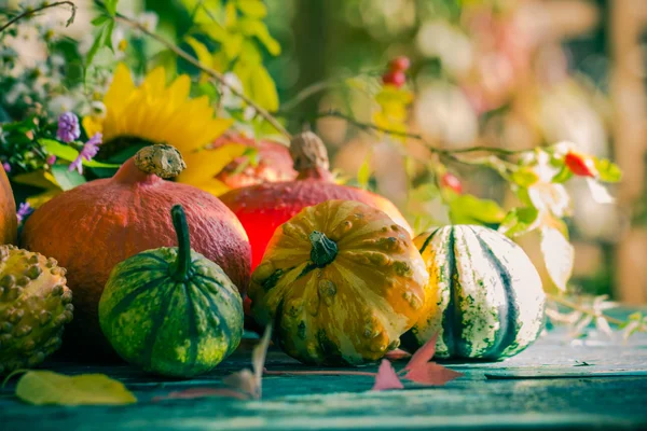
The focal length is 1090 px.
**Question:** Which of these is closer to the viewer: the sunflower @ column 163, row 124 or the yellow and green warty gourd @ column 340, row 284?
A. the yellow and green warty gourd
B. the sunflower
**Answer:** A.

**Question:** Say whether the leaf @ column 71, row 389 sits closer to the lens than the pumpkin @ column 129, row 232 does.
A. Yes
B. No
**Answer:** A.

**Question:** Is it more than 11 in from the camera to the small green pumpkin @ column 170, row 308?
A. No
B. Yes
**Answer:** B.

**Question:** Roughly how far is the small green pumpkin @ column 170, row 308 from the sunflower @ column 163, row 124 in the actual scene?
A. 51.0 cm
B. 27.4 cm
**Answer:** B.

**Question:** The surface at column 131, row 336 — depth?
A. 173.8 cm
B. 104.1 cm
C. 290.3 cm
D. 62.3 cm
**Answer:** D.

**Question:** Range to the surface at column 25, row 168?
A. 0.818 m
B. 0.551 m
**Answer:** A.

